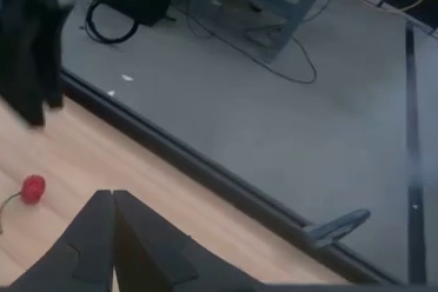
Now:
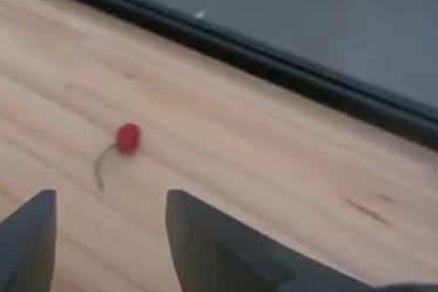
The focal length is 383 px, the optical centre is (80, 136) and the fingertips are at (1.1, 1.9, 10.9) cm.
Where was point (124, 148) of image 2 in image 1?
[27, 198]
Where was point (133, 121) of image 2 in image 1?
[39, 174]
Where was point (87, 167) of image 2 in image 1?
out of view
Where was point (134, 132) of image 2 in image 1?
[40, 184]
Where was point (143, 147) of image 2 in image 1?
[44, 198]
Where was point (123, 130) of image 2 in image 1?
[29, 180]
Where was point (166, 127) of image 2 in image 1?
[68, 183]
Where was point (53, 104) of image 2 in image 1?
out of view
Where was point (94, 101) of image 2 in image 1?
[6, 150]
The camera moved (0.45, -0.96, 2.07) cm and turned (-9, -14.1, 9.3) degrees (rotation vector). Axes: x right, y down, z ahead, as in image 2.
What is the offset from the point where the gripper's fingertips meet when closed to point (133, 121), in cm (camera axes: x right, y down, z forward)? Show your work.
Match in image 1: (39, 174)
Lens distortion: small
Without the rotation = (39, 174) rotated by (9, 14.1, -9.3) degrees = (135, 112)
Disparity in y = 112 − 121 = -9 px, too small to triangulate
Depth by eye ≈ 33.7 cm
Right of the camera = (x − centre x) × depth ÷ focal length = (133 − 80) × 33.7 ÷ 383 = 4.7 cm
Down from the camera = (y − centre y) × depth ÷ focal length = (121 − 136) × 33.7 ÷ 383 = -1.3 cm
From the fingertips = (right, down, depth) − fingertips = (4.7, -1.3, 33.7) − (1.1, 1.9, 10.9) = (3.6, -3.2, 22.8) cm
Is that point where the fingertips would close? no
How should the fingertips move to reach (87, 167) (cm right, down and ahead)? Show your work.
Match in image 1: out of view, so can't triangulate
Depth by eye ≈ 31.3 cm
Right of the camera = (x − centre x) × depth ÷ focal length = (87 − 80) × 31.3 ÷ 383 = 0.6 cm
Down from the camera = (y − centre y) × depth ÷ focal length = (167 − 136) × 31.3 ÷ 383 = 2.5 cm
From the fingertips = (right, down, depth) − fingertips = (0.6, 2.5, 31.3) − (1.1, 1.9, 10.9) = (-0.5, 0.6, 20.4) cm
Is that point where the fingertips would close? no
